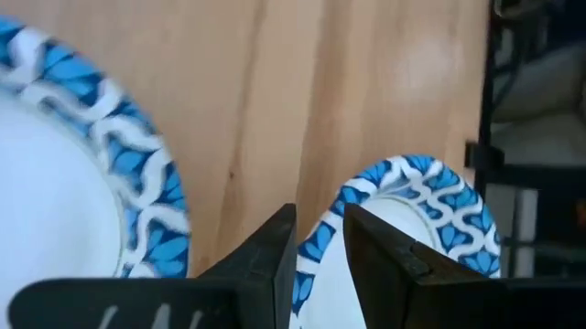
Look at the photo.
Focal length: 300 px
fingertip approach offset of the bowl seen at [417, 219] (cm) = 10.8
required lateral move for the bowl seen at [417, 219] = right
